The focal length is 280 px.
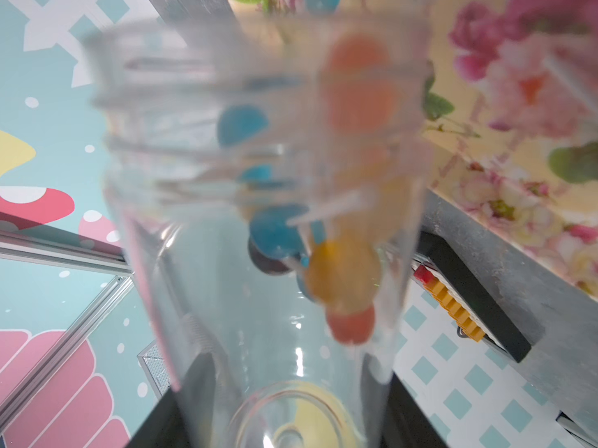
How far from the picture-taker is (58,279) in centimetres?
54.4

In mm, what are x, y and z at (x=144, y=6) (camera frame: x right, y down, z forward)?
(-222, -291, 376)

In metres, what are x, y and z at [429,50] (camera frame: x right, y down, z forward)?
(0.043, -0.054, 0.092)

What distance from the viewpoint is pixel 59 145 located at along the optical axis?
1.322 ft

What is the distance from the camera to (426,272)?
0.252 meters

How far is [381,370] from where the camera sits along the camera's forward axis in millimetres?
83

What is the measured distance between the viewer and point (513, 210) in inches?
4.53

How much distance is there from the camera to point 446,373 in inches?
18.62

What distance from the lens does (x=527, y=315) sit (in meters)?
0.209

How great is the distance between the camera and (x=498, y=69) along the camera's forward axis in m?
0.080

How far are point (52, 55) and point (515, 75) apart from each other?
0.490m

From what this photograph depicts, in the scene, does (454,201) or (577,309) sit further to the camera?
(577,309)

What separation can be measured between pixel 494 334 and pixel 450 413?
305 mm

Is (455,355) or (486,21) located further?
(455,355)

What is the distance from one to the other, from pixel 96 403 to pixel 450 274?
80.0cm

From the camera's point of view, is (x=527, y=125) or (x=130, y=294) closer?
(x=527, y=125)

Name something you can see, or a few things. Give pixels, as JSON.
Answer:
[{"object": "jar", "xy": [258, 183]}]

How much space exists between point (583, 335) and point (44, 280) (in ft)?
2.485
